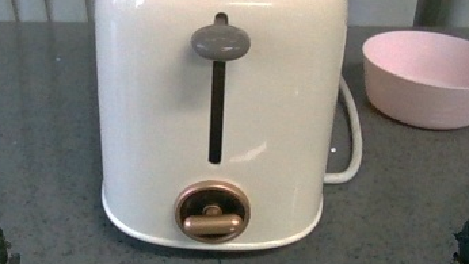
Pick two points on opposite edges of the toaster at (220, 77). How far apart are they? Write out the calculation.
Actual span ~ 11.8 cm
Edge pixels: (98, 77), (338, 77)
Span in pixels = 338 - 98 = 240 px
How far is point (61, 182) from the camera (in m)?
0.37
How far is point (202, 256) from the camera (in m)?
0.31
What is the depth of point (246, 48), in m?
0.21
